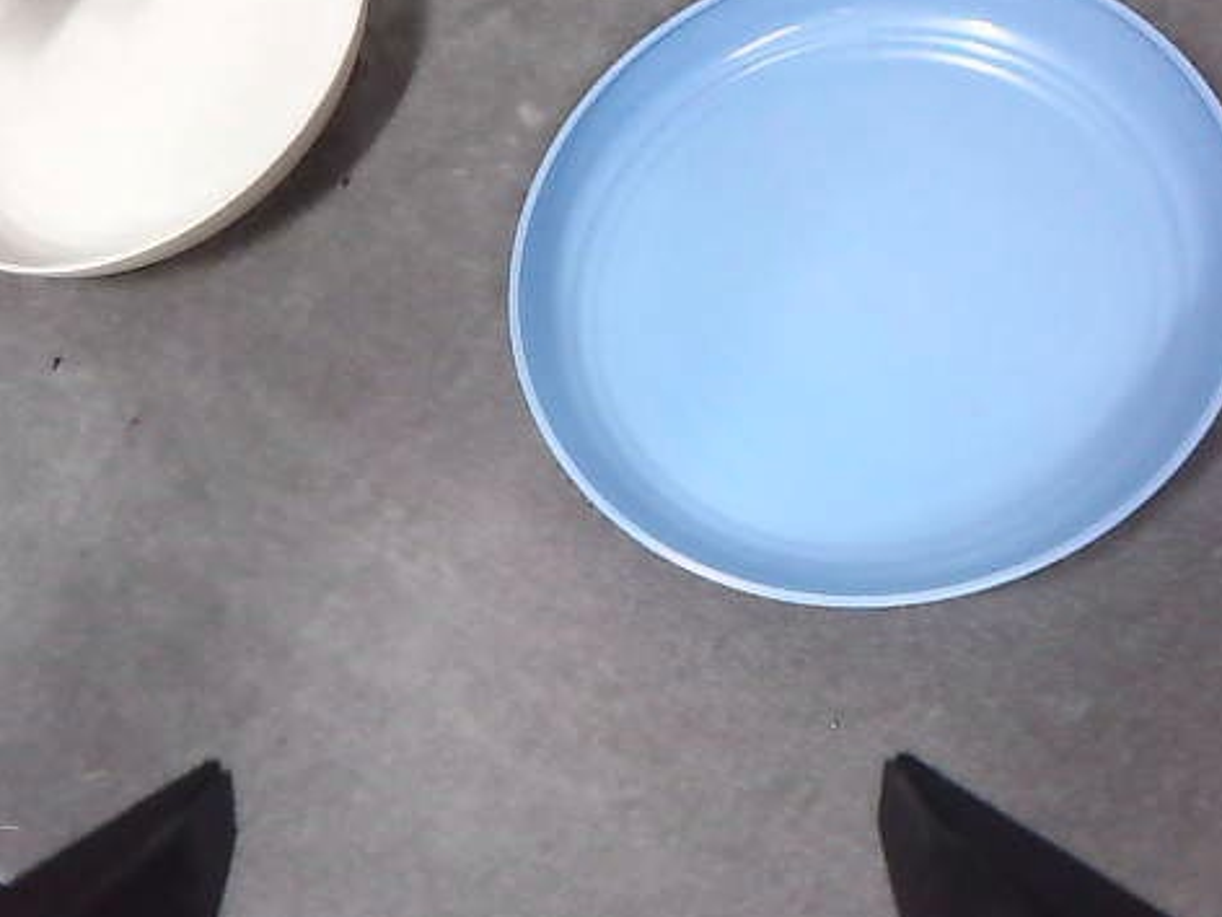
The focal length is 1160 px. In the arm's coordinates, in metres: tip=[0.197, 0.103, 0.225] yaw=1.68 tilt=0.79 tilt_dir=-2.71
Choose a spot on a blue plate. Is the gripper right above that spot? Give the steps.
Blue plate: pixel (889, 247)
Spot straight below the gripper: (790, 899)
Gap right in the image ≈ 0.042 m
Gap up in the image ≈ 0.182 m
Image right, in the arm's axes = (cos(yaw), sin(yaw)) = (cos(1.68), sin(1.68)) = (-0.109, 0.994)
Image up, in the arm's axes = (-sin(yaw), cos(yaw)) = (-0.994, -0.109)
Move = gap right × image right + gap up × image up = 0.042 × (-0.109, 0.994) + 0.182 × (-0.994, -0.109) = (-0.185, 0.022) m
New position = tip + move = (0.197, 0.103) + (-0.185, 0.022) = (0.012, 0.125) m
Distance to move = √((-0.185)² + 0.022²) = 0.186 m
Lined up (within 0.02 m)? 0.186 ≥ 0.02, so no
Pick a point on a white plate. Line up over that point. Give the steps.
White plate: pixel (84, 120)
Spot straight below the gripper: (790, 899)
Gap right in the image ≈ -0.240 m
Gap up in the image ≈ 0.278 m
Image right, in the arm's axes = (cos(yaw), sin(yaw)) = (cos(1.68), sin(1.68)) = (-0.109, 0.994)
Image up, in the arm's axes = (-sin(yaw), cos(yaw)) = (-0.994, -0.109)
Move = gap right × image right + gap up × image up = -0.240 × (-0.109, 0.994) + 0.278 × (-0.994, -0.109) = (-0.250, -0.269) m
New position = tip + move = (0.197, 0.103) + (-0.250, -0.269) = (-0.053, -0.166) m
Distance to move = √((-0.250)² + (-0.269)²) = 0.367 m
Lined up before moving (within 0.02 m)? 0.367 ≥ 0.02, so no
